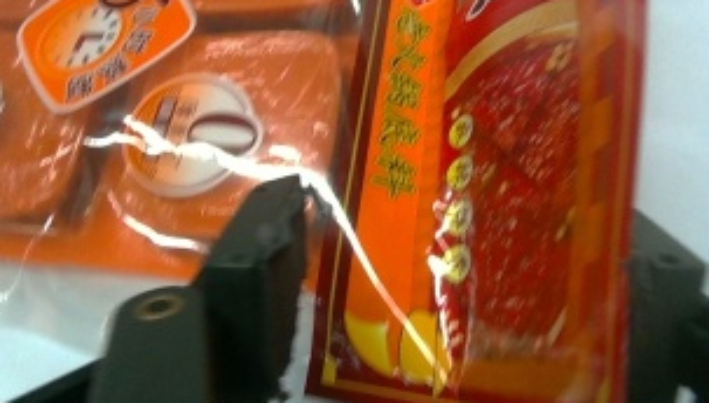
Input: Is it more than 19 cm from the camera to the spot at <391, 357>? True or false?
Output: False
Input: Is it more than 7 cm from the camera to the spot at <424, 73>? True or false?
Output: True
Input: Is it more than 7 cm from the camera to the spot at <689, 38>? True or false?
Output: True
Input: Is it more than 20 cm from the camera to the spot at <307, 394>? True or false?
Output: False
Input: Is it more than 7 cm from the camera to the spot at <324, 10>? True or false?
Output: True
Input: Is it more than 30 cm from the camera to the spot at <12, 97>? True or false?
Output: False
